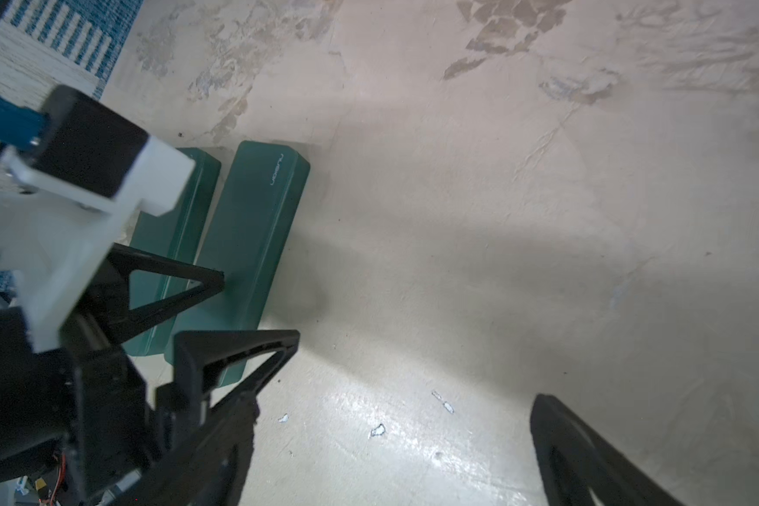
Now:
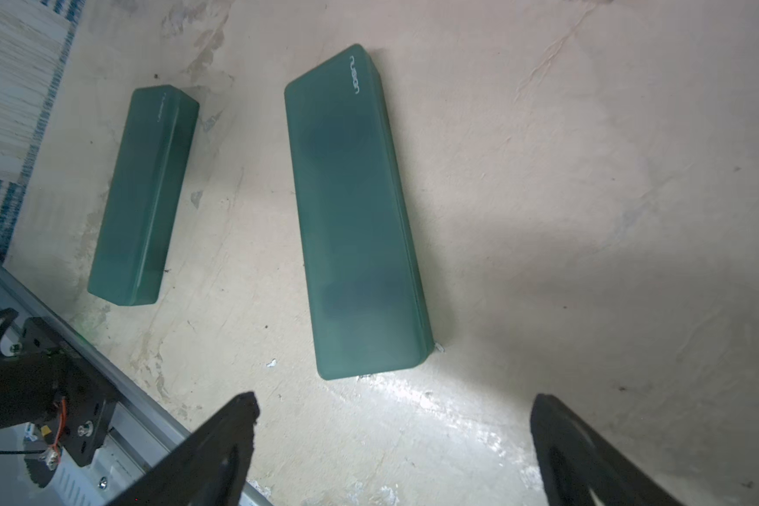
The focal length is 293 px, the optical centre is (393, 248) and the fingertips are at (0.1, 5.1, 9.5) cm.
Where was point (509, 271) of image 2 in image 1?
[512, 336]
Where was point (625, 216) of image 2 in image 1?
[614, 290]
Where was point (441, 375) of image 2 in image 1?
[450, 435]
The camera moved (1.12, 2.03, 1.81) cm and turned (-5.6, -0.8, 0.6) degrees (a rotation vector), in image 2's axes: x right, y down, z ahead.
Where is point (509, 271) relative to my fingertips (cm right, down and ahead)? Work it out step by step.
Same point in image 1: (512, 336)
Lens distortion: small, but non-square pixels can throw off triangulation
Estimated depth: about 16.8 cm
Right of the camera = (x - centre x) * depth / focal length = (509 - 393) * 16.8 / 293 = 6.7 cm
Down from the camera = (y - centre y) * depth / focal length = (271 - 248) * 16.8 / 293 = 1.3 cm
Offset = (right, down, depth) - fingertips = (6.7, 1.3, 16.8) - (0.1, 5.1, 9.5) = (6.6, -3.8, 7.3) cm
Between the fingers? no
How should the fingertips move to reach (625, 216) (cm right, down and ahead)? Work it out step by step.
Same point in image 1: (614, 290)
Lens distortion: small, but non-square pixels can throw off triangulation
Estimated depth: about 15.1 cm
Right of the camera = (x - centre x) * depth / focal length = (625 - 393) * 15.1 / 293 = 12.0 cm
Down from the camera = (y - centre y) * depth / focal length = (216 - 248) * 15.1 / 293 = -1.6 cm
Offset = (right, down, depth) - fingertips = (12.0, -1.6, 15.1) - (0.1, 5.1, 9.5) = (11.9, -6.7, 5.6) cm
Between the fingers? no
